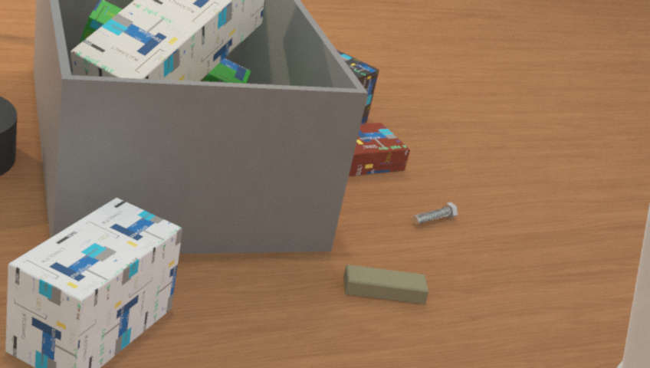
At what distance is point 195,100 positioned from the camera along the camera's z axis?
78.8cm

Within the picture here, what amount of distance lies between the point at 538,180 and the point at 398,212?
222 mm

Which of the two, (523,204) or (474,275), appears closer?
(474,275)

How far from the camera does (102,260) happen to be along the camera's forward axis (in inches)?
27.44

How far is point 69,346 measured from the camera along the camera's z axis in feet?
2.223

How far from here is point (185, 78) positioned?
36.33 inches

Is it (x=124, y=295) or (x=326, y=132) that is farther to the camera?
(x=326, y=132)

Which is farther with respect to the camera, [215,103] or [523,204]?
[523,204]

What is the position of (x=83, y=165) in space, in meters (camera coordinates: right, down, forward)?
(-0.201, -0.015, 0.789)

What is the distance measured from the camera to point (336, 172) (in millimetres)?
868

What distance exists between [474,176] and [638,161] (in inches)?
10.51

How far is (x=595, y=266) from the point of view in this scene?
0.986m

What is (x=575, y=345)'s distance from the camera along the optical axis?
859 mm

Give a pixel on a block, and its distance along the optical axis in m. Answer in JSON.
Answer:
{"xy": [385, 284], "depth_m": 0.856}

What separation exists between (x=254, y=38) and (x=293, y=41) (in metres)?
0.151

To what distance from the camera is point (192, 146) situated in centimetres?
81.0

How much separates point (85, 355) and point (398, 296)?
0.297m

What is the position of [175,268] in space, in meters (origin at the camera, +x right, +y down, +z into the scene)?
(-0.121, 0.069, 0.772)
